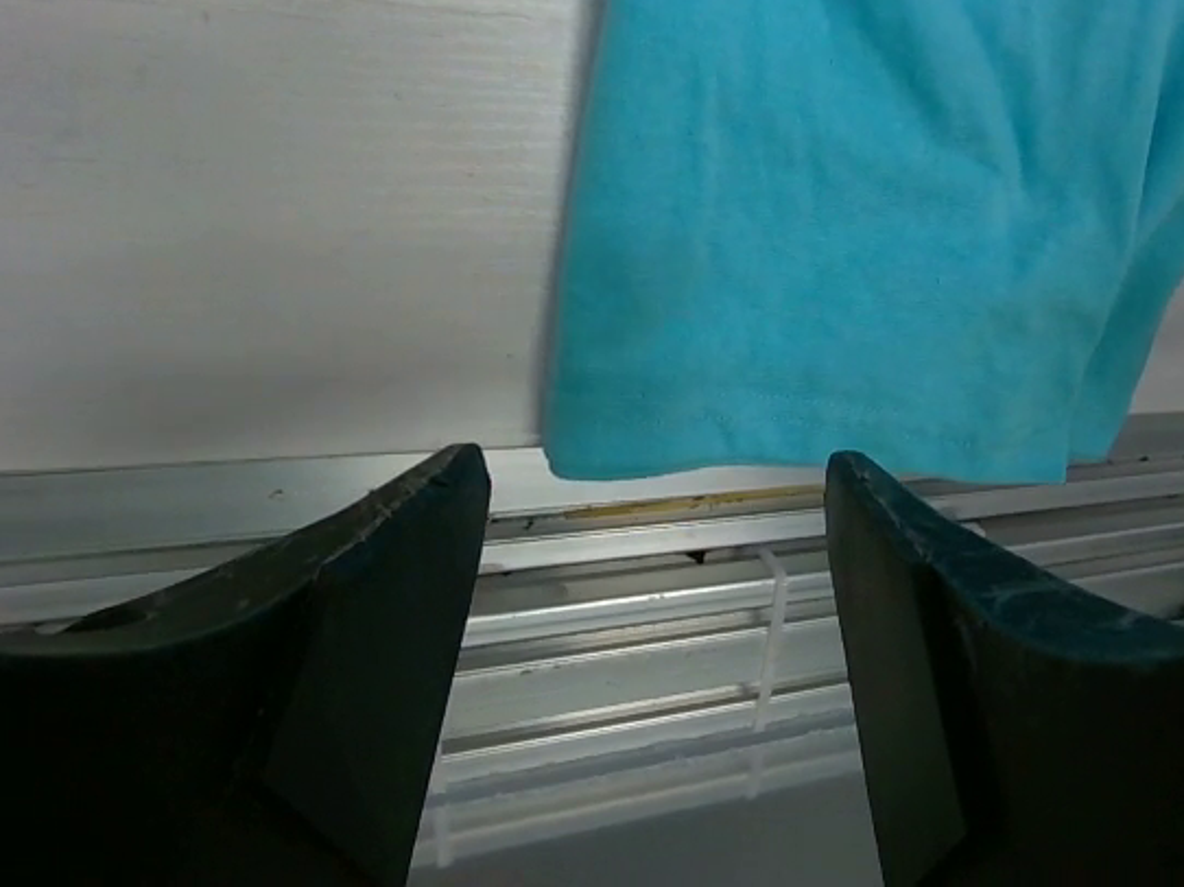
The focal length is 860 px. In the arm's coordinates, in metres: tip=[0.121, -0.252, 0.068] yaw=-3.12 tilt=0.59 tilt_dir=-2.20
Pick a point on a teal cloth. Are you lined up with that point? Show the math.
Teal cloth: pixel (929, 99)
Where the gripper would land: (585, 371)
Offset right in the image ≈ 0.080 m
Offset up in the image ≈ 0.053 m
Image right, in the arm's axes = (cos(yaw), sin(yaw)) = (cos(-3.12), sin(-3.12)) = (-1.000, -0.022)
Image up, in the arm's axes = (-sin(yaw), cos(yaw)) = (0.022, -1.000)
Move = offset right × image right + offset up × image up = 0.080 × (-1.000, -0.022) + 0.053 × (0.022, -1.000) = (-0.079, -0.055) m
New position = tip + move = (0.121, -0.252) + (-0.079, -0.055) = (0.042, -0.307) m
Distance to move = √((-0.079)² + (-0.055)²) = 0.096 m
Lined up (within 0.02 m)? 0.096 ≥ 0.02, so no
